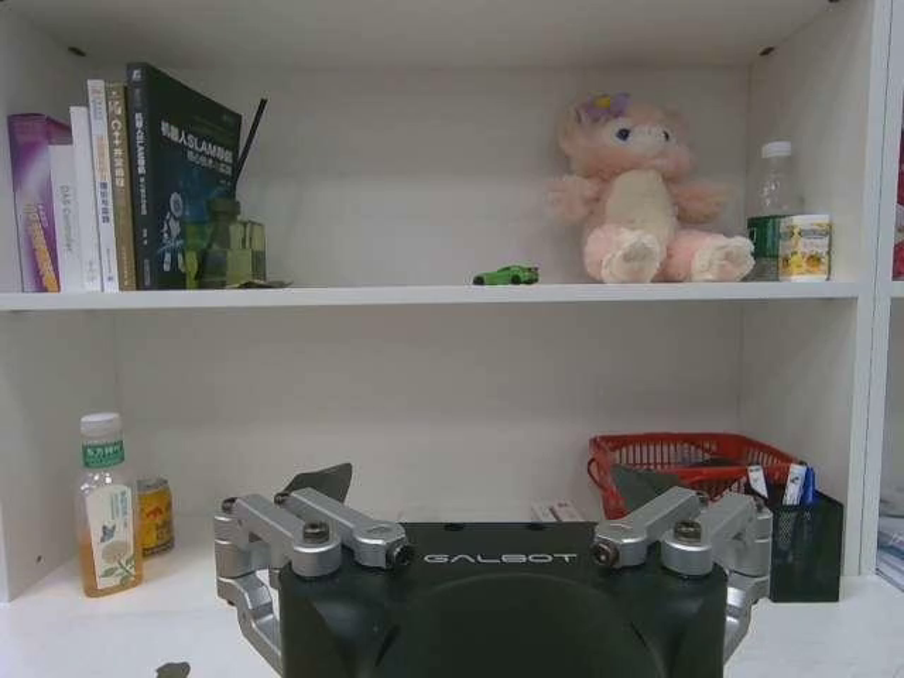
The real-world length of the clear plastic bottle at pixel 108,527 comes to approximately 20.3 centimetres.
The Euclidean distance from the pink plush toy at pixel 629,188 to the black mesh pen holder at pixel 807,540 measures 45.8 centimetres.
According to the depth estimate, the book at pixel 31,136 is 62.6 centimetres from the camera.
